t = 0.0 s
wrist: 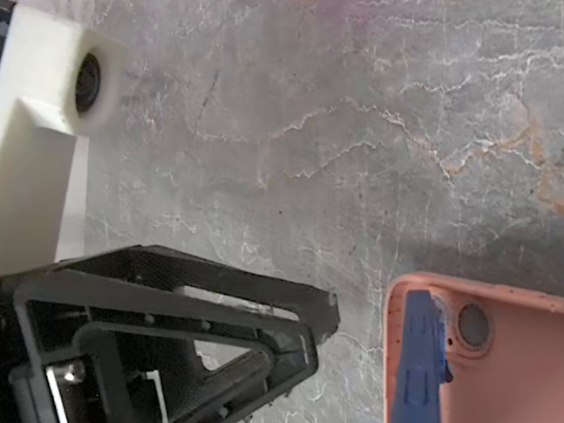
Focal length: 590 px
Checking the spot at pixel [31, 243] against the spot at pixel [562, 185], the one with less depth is the spot at pixel [562, 185].
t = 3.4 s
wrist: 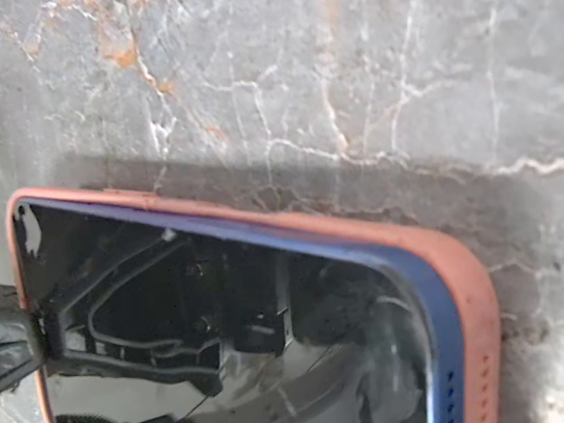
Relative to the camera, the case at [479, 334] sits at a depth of 8.2 centimeters.
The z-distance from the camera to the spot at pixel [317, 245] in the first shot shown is 27.0 centimeters.
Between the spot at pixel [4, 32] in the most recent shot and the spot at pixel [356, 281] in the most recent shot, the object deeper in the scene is the spot at pixel [4, 32] in the most recent shot.
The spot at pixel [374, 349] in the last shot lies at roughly 8.4 centimeters from the camera.
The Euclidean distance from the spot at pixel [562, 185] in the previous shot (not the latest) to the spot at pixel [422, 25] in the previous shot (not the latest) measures 8.1 centimeters.
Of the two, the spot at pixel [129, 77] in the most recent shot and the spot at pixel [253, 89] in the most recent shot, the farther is the spot at pixel [129, 77] in the most recent shot.
